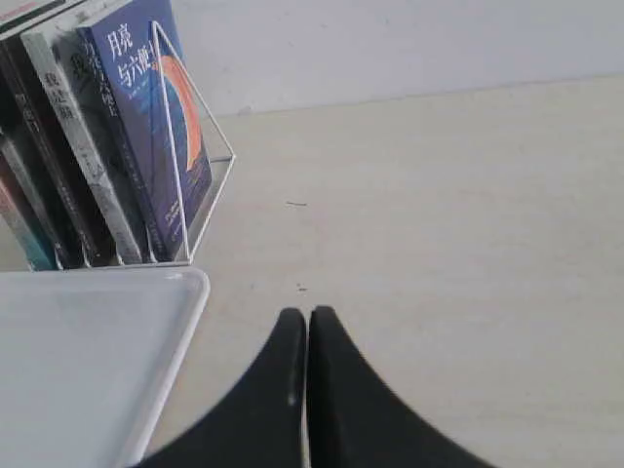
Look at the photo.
> Is pixel (487, 322) nearer the camera than pixel (595, 77), or is it the reverse?
Pixel (487, 322) is closest.
> Identify whichever of pixel (531, 86) and pixel (26, 232) lies farther from the camera.
I'd go with pixel (531, 86).
> what is distance of pixel (112, 52) to the camera
(in cm) Roughly is fine.
Looks like 36 centimeters.
> How far do you reckon pixel (112, 52) is from pixel (531, 86) in cm? Roughly is fine.
About 51 centimeters apart.
> Depth comparison between pixel (32, 24) and pixel (600, 14): which is farther?
Probably pixel (600, 14).
